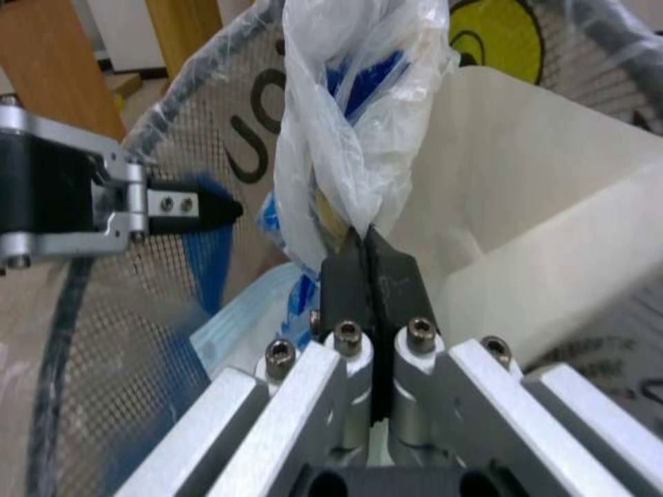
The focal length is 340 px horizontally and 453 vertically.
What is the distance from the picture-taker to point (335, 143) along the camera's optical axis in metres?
0.125

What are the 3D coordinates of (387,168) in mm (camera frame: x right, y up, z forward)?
(22, 23, 132)

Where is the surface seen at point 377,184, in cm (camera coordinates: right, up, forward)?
(1.7, 1.8, 12.9)

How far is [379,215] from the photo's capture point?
0.132 m

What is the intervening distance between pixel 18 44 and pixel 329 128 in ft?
4.512

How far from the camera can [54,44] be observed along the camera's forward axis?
111.1 cm

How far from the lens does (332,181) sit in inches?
5.04

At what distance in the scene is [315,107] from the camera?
12.8 centimetres

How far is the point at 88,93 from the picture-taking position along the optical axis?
1215 mm

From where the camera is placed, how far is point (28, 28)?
3.431 feet

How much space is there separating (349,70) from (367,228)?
4.7 centimetres

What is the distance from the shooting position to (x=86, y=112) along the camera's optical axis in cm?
121.0

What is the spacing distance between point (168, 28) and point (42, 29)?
1.203 ft

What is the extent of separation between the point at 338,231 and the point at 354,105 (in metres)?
0.038
